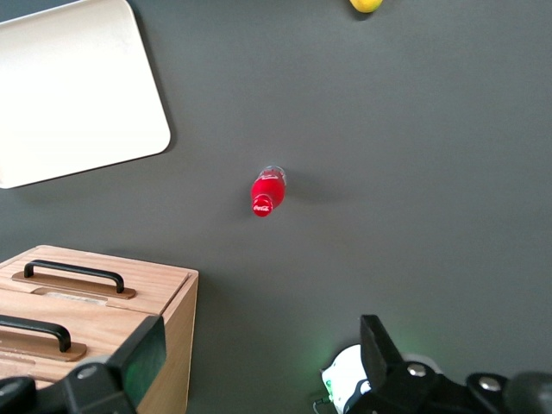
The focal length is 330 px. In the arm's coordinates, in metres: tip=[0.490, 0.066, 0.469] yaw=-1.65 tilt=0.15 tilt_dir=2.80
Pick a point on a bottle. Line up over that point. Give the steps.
Bottle: at (269, 185)
Where the gripper would land: (285, 167)
Offset right in the image ≈ -0.021 m
Offset up in the image ≈ -0.012 m
Image right, in the arm's axes = (cos(yaw), sin(yaw)) = (cos(-1.65), sin(-1.65)) = (-0.079, -0.997)
Image up, in the arm's axes = (-sin(yaw), cos(yaw)) = (0.997, -0.079)
Move = offset right * image right + offset up * image up = -0.021 * (-0.079, -0.997) + (-0.012) * (0.997, -0.079) = (-0.010, 0.022) m
Goal = tip + move = (0.490, 0.066) + (-0.010, 0.022) = (0.480, 0.088) m
Distance to move = sqrt((-0.010)^2 + 0.022^2) = 0.024 m
Already lined up (within 0.02 m)? 0.024 >= 0.02, so no
